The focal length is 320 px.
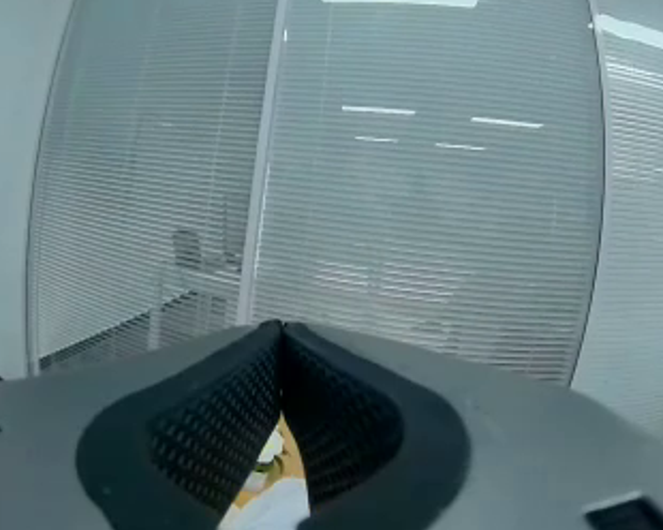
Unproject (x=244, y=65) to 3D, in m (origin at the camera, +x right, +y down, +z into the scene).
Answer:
(-0.297, -0.692, 0.952)

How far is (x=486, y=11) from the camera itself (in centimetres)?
84.0

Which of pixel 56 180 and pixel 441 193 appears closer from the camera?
pixel 441 193

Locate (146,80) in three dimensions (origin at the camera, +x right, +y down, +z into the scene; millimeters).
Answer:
(-744, -707, 1005)

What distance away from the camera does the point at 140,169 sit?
1085 millimetres

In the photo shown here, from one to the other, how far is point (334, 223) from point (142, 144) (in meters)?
0.815

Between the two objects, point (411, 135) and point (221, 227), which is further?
point (221, 227)

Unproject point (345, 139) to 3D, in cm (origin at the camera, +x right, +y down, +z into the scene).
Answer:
(5.2, -39.1, 97.9)

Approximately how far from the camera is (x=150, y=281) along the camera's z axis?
1171mm

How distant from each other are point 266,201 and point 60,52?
4.539ft

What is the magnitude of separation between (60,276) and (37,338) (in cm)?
45.9

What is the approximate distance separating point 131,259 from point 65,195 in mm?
494

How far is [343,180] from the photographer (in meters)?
1.007

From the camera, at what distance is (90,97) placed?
1.051 metres

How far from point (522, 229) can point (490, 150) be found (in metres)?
0.272

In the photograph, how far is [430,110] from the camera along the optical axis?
0.936 metres

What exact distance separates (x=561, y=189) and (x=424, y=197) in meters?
0.468

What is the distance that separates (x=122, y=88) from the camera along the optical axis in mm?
1025

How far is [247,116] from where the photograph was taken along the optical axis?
99.2 centimetres

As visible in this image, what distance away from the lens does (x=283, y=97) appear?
3.158 ft

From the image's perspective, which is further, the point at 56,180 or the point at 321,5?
the point at 56,180
